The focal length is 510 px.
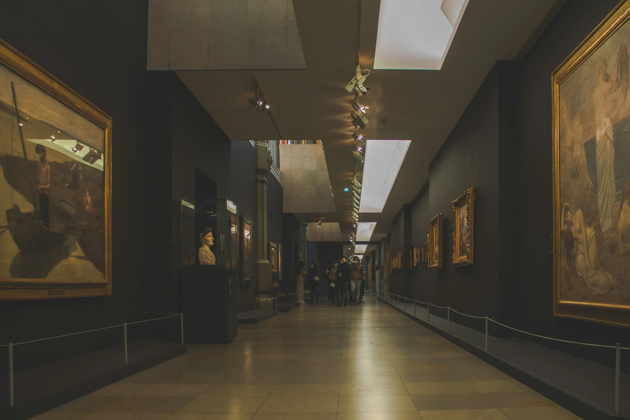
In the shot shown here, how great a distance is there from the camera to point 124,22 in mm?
8625

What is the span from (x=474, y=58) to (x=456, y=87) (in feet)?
4.73

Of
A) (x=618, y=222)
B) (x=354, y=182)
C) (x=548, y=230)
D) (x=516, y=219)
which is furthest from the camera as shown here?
(x=354, y=182)

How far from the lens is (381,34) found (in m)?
9.35

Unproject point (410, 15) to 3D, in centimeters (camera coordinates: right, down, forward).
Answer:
(179, -365, 964)

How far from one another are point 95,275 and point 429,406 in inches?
196

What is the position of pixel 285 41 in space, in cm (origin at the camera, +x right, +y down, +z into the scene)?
(-53, -309, 943)

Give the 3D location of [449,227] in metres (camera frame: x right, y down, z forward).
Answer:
(3.62, 0.47, 13.87)

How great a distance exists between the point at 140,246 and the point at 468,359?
228 inches

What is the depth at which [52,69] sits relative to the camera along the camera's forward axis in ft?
21.5

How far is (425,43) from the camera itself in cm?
945

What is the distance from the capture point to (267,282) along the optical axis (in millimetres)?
19828

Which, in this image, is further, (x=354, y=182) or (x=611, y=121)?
(x=354, y=182)

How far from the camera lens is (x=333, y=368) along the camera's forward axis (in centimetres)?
705

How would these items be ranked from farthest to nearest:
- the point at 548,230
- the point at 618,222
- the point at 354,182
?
the point at 354,182 > the point at 548,230 > the point at 618,222

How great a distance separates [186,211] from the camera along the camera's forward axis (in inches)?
387

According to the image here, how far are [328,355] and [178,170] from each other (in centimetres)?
446

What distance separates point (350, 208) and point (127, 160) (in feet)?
58.9

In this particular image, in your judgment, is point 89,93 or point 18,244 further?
point 89,93

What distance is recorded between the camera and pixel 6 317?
5.61 metres

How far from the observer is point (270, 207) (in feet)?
76.6

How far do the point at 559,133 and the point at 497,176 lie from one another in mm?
2180

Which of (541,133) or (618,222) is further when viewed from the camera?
(541,133)
